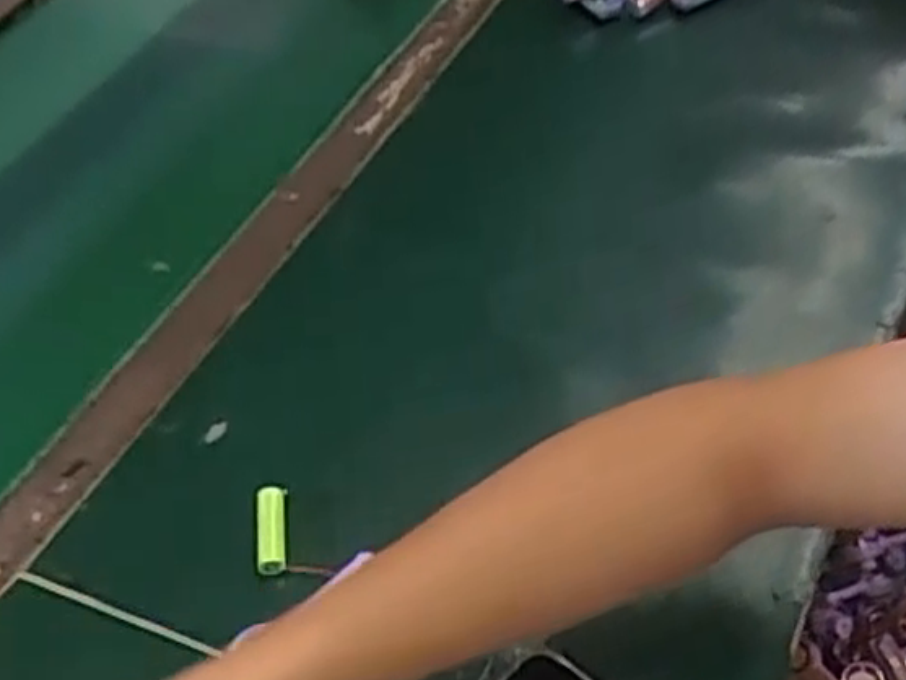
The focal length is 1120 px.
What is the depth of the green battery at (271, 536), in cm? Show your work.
Endpoints: (271, 485), (272, 577)
True size ≈ 5.0 cm
Apparent size = √((272 − 271)² + (577 − 485)²) = 92 px
Depth = focal length × true size ÷ apparent size = 1120 × 5.0 ÷ 92 = 60.9 cm
